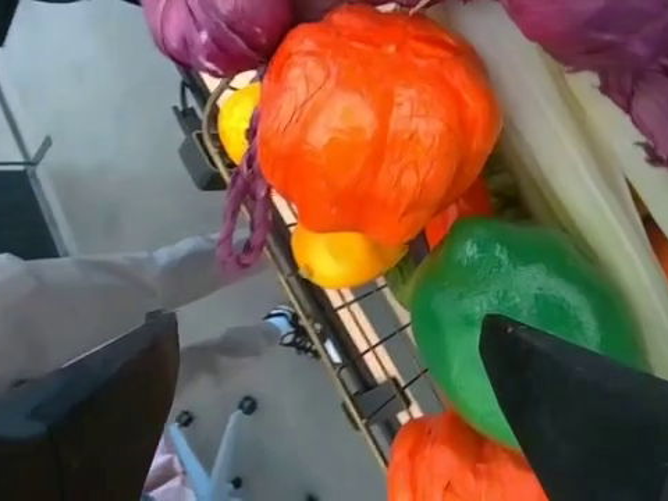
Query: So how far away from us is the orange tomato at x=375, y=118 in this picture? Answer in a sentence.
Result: The orange tomato at x=375, y=118 sits 0.119 metres from the camera.
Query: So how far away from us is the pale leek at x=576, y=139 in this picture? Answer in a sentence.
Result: The pale leek at x=576, y=139 sits 0.134 metres from the camera.
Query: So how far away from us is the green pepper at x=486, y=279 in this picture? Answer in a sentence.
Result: The green pepper at x=486, y=279 sits 0.126 metres from the camera.
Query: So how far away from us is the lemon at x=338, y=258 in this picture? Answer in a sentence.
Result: The lemon at x=338, y=258 sits 0.220 metres from the camera.
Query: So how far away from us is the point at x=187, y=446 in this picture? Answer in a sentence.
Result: The point at x=187, y=446 sits 1.686 metres from the camera.
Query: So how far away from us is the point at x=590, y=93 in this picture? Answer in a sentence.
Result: The point at x=590, y=93 sits 0.131 metres from the camera.
